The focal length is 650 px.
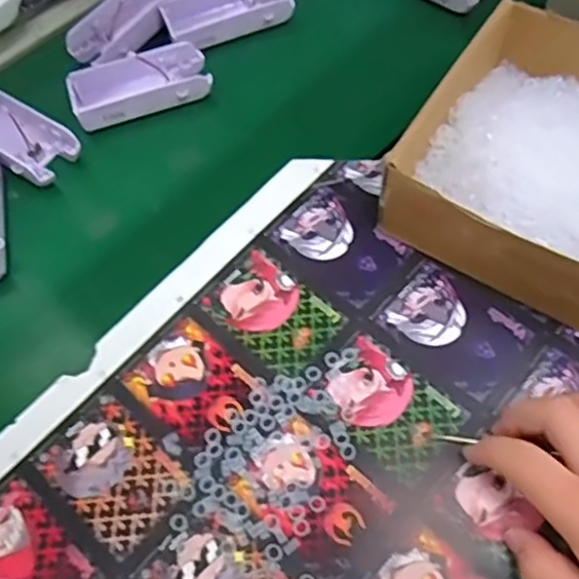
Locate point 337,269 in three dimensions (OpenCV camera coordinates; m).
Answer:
(0.032, -0.013, 0.431)

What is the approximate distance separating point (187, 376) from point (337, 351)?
3.67 inches

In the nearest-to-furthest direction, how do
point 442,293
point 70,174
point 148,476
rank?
point 148,476 → point 442,293 → point 70,174

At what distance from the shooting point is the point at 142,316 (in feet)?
1.390

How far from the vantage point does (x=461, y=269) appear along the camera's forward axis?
41.6cm

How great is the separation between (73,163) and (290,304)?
222 millimetres

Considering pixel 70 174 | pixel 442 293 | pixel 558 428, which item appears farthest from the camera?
pixel 70 174

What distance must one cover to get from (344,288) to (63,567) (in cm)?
22.7

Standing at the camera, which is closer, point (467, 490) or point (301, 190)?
point (467, 490)

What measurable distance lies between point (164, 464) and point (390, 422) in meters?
0.132

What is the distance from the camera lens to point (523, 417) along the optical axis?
349mm

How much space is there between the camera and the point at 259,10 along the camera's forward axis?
1.793ft

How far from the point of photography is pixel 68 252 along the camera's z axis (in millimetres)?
478

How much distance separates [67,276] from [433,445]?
0.283 m

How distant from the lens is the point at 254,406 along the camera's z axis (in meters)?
0.391

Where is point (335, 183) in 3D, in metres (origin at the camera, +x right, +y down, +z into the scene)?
(0.032, -0.075, 0.456)

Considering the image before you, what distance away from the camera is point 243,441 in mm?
380

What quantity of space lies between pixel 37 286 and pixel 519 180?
1.107ft

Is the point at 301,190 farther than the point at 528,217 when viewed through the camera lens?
Yes

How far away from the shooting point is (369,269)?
429mm

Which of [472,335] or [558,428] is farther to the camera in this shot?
[472,335]

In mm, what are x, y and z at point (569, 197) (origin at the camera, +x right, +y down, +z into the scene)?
(164, -54, 380)

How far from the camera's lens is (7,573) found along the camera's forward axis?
1.174 ft
